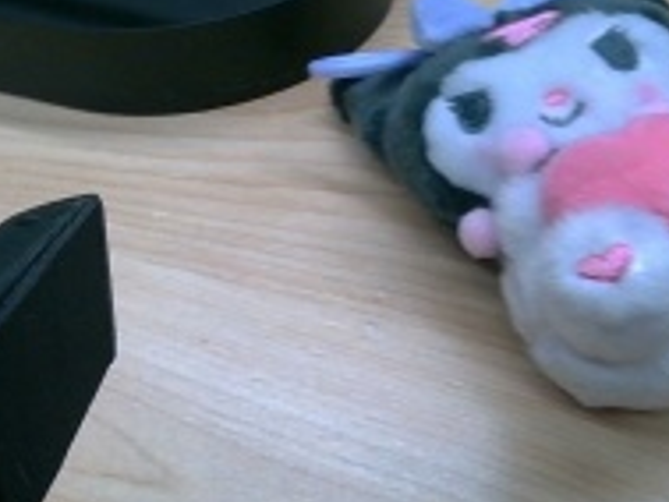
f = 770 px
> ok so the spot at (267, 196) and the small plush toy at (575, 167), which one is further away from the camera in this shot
The spot at (267, 196)
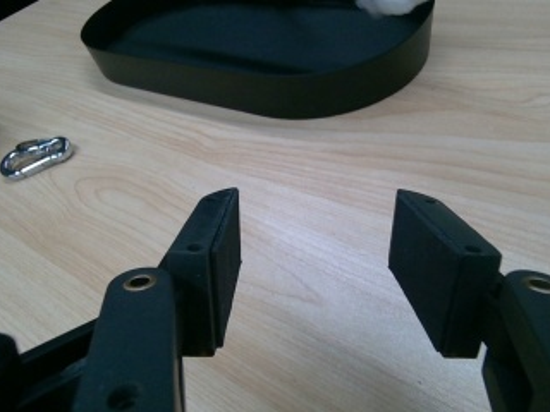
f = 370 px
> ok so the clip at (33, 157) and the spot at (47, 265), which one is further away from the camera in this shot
The clip at (33, 157)
